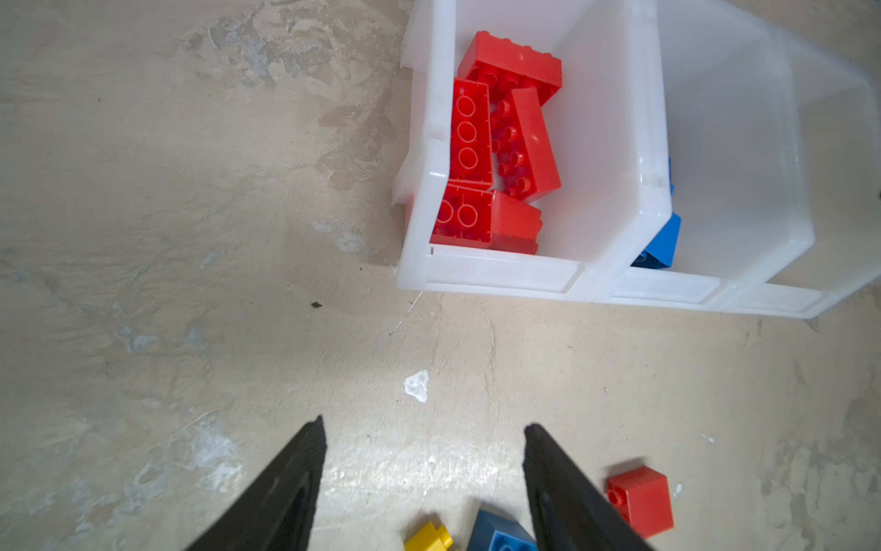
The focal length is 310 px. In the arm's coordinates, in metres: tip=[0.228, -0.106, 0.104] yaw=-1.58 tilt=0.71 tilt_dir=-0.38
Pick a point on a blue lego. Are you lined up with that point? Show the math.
Blue lego: at (497, 534)
Spot straight below the gripper: (376, 390)
Gap right in the picture ≈ 0.067 m
Gap up in the picture ≈ -0.072 m
Picture right, in the arm's axes = (cos(yaw), sin(yaw)) = (cos(-1.58), sin(-1.58)) = (-0.009, -1.000)
Picture up, in the arm's axes = (-sin(yaw), cos(yaw)) = (1.000, -0.009)
Move = gap right * picture right + gap up * picture up = 0.067 * (-0.009, -1.000) + (-0.072) * (1.000, -0.009) = (-0.073, -0.066) m
Target = tip + move = (0.228, -0.106) + (-0.073, -0.066) = (0.155, -0.172) m
Length of the move = sqrt((-0.073)^2 + (-0.066)^2) = 0.098 m
Lined up (within 0.02 m)? 0.098 >= 0.02, so no
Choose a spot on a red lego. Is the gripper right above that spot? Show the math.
Red lego: at (638, 488)
Spot straight below the gripper: (376, 390)
Gap right in the picture ≈ 0.176 m
Gap up in the picture ≈ -0.067 m
Picture right, in the arm's axes = (cos(yaw), sin(yaw)) = (cos(-1.58), sin(-1.58)) = (-0.009, -1.000)
Picture up, in the arm's axes = (-sin(yaw), cos(yaw)) = (1.000, -0.009)
Move = gap right * picture right + gap up * picture up = 0.176 * (-0.009, -1.000) + (-0.067) * (1.000, -0.009) = (-0.069, -0.175) m
Target = tip + move = (0.228, -0.106) + (-0.069, -0.175) = (0.159, -0.281) m
Length of the move = sqrt((-0.069)^2 + (-0.175)^2) = 0.188 m
Lined up (within 0.02 m)? 0.188 >= 0.02, so no
